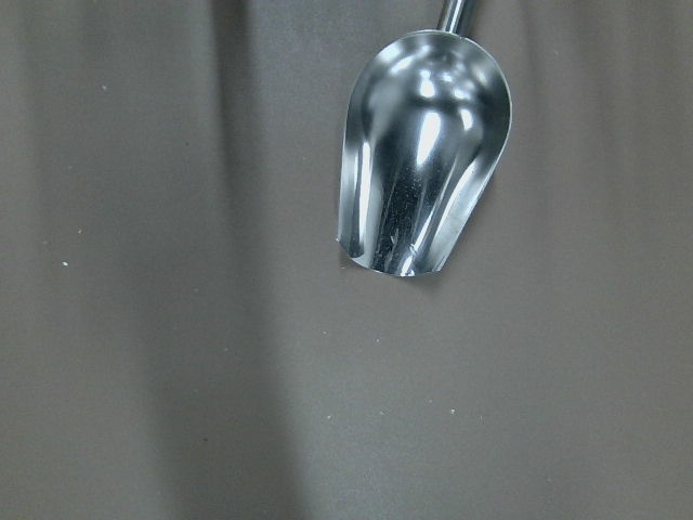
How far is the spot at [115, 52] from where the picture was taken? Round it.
Roughly 33 centimeters
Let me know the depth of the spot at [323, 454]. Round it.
Roughly 34 centimeters
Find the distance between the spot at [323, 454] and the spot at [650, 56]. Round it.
Roughly 35 centimeters
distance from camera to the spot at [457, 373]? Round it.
Roughly 34 centimeters
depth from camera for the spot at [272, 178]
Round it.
Roughly 33 centimeters
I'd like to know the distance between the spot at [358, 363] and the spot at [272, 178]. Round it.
Roughly 14 centimeters
